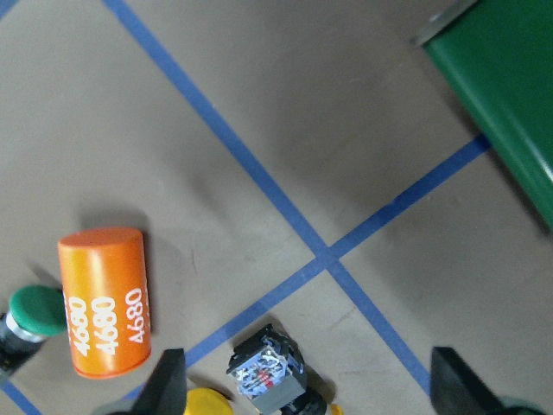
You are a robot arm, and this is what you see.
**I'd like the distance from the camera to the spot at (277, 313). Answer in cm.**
Close to 25.4 centimeters.

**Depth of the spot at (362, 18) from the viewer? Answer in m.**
Around 0.215 meters.

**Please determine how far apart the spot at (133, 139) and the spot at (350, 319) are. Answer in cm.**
Around 17.1 centimeters.

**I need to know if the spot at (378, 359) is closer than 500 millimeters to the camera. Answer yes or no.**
yes

